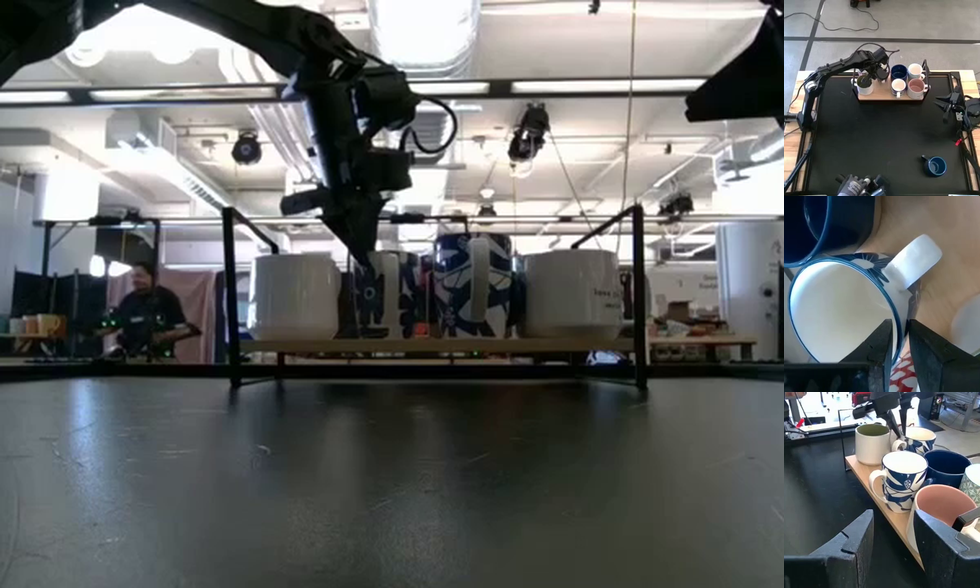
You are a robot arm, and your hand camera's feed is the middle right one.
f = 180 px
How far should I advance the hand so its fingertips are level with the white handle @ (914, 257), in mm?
5 mm
